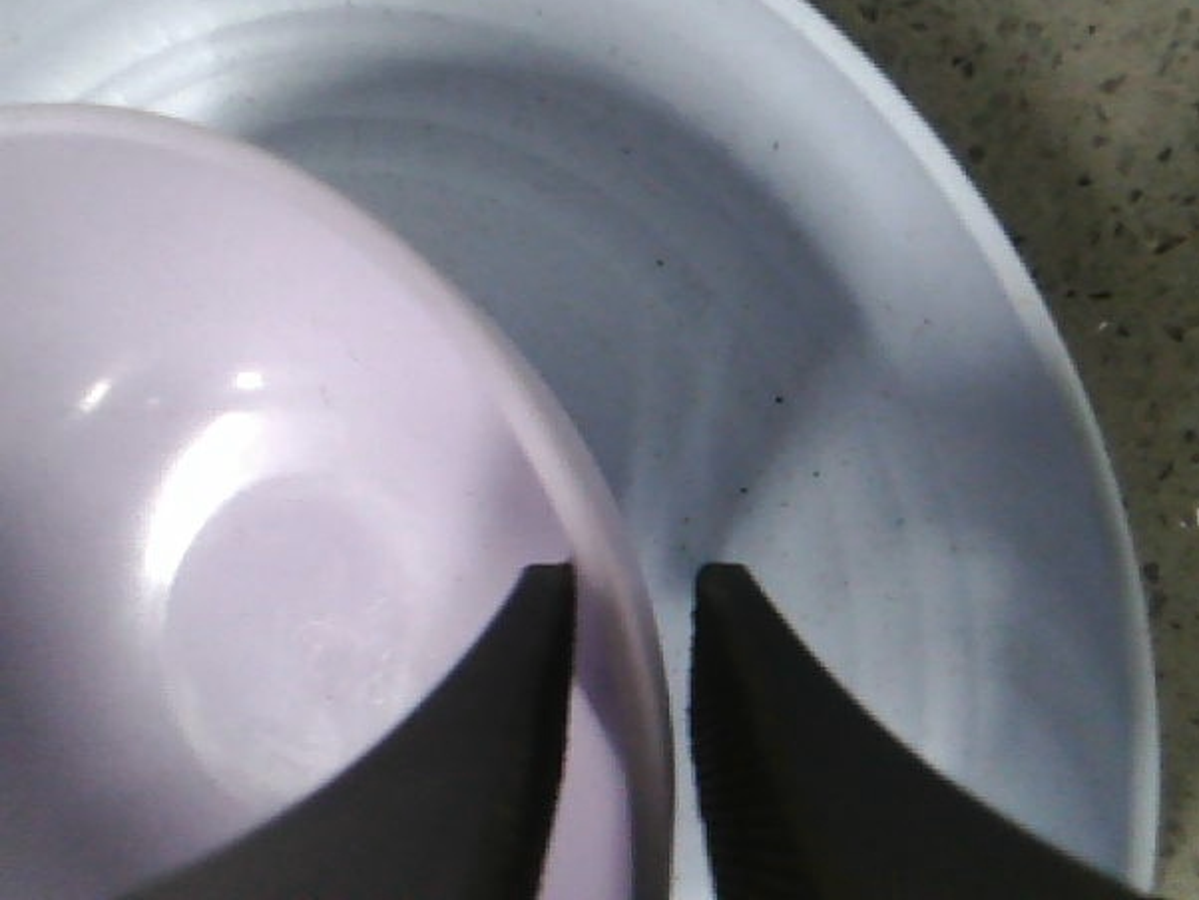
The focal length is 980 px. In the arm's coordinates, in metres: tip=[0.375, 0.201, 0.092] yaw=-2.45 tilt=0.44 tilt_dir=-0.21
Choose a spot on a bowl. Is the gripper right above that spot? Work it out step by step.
Bowl: at (285, 466)
Going straight down, the gripper lands at: (638, 635)
Offset right in the image ≈ -0.058 m
Offset up in the image ≈ 0.017 m
Image right, in the arm's axes = (cos(yaw), sin(yaw)) = (cos(-2.45), sin(-2.45)) = (-0.770, -0.638)
Image up, in the arm's axes = (-sin(yaw), cos(yaw)) = (0.638, -0.770)
Move = offset right · image right + offset up · image up = -0.058 · (-0.770, -0.638) + 0.017 · (0.638, -0.770) = (0.056, 0.024) m
New position = tip + move = (0.375, 0.201) + (0.056, 0.024) = (0.431, 0.225) m
Distance to move = √(0.056² + 0.024²) = 0.061 m
Lined up (within 0.02 m)? 0.061 ≥ 0.02, so no
